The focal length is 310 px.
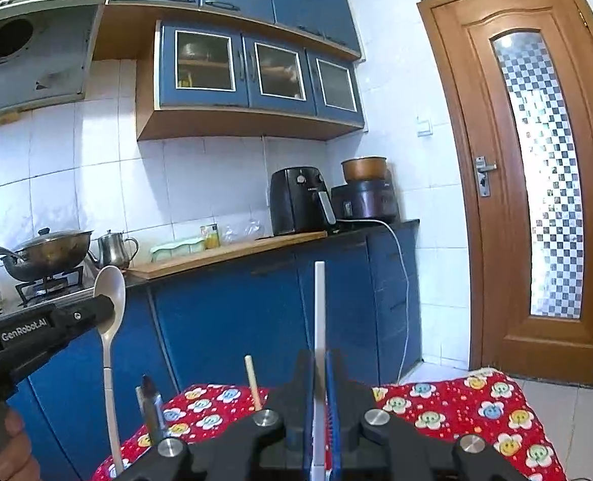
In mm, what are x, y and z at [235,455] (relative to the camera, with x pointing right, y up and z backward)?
(-15, -48, -58)

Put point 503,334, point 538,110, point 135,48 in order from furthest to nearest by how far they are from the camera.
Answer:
point 503,334 > point 135,48 > point 538,110

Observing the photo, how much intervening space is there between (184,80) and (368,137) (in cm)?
103.0

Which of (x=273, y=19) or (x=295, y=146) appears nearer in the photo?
(x=273, y=19)

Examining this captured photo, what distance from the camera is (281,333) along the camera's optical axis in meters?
0.948

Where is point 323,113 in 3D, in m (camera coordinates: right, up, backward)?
(0.122, 0.617, -1.404)

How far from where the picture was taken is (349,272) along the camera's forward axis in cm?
116.7

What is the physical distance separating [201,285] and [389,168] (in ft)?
3.862

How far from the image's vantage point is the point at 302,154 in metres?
1.718

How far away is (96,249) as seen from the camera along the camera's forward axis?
3.362 feet

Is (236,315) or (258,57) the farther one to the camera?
(258,57)

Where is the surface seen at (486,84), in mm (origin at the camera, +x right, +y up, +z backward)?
(825, 737, -1080)

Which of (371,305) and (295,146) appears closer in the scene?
(371,305)

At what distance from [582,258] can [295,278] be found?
118.2cm

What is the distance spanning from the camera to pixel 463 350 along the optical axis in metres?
1.355

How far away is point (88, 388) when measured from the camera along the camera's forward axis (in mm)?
563

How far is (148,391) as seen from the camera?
8.64 inches

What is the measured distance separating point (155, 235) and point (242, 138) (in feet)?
2.106

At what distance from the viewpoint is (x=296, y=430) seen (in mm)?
68

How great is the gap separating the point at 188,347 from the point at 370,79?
5.185 feet

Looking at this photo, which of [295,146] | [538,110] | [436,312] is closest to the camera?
[538,110]

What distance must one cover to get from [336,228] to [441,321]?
2.530 feet

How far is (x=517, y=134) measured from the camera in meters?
1.030
